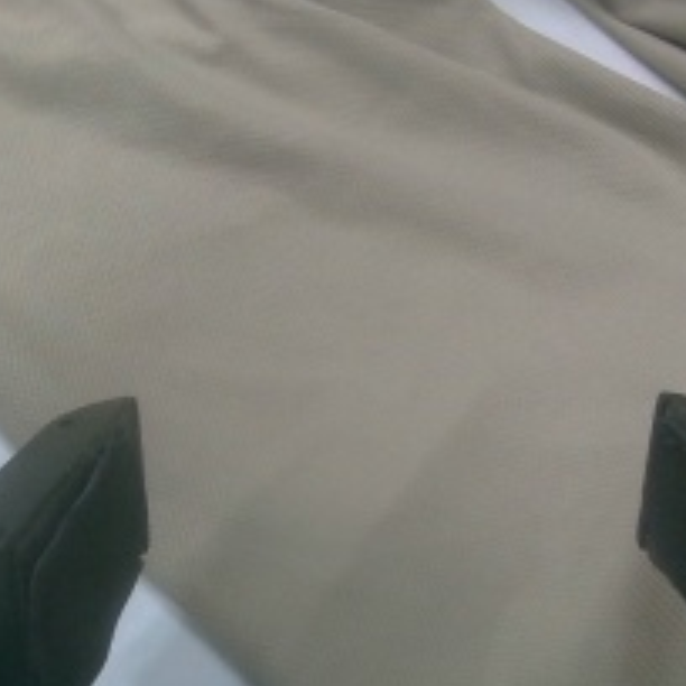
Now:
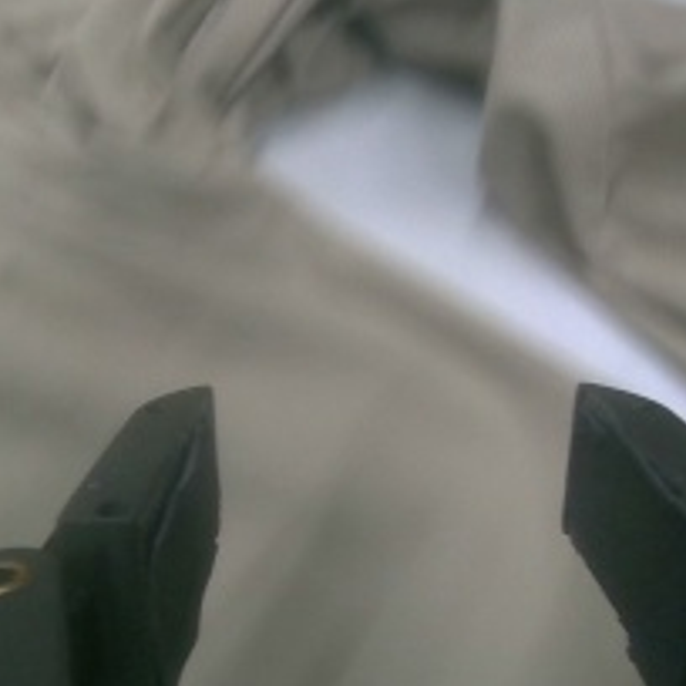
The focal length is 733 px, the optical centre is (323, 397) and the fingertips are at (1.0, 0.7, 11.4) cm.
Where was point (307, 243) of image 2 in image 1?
[503, 38]
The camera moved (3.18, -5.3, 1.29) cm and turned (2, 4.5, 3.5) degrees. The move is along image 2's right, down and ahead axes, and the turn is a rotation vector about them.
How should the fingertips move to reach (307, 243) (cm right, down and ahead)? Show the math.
In image 1: (503, 38)
Lens distortion: small
Corrected for the turn = (503, 38) rotated by (-2, -4.5, -3.5) degrees = (420, 66)
Shift in y = 66 − 243 = -177 px
Pixels from centre = 66 − 397 = -331 px
Depth = (focal length × move down − pixels from centre × move ahead) ÷ shift = (733 × (-5.3) − (-331) × 1.29) ÷ (-177) = (-3884.9 − (-426.99)) ÷ (-177) = -3457.91 ÷ (-177) = 19.5 cm
Right of the camera = (x − centre x) × depth ÷ focal length = (307 − 323) × 19.5 ÷ 733 = -0.4 cm
Down from the camera = (y − centre y) × depth ÷ focal length = (243 − 397) × 19.5 ÷ 733 = -4.1 cm
From the fingertips = (right, down, depth) − fingertips = (-0.4, -4.1, 19.5) − (1.0, 0.7, 11.4) = (-1.4, -4.8, 8.1) cm
Between the fingers? no
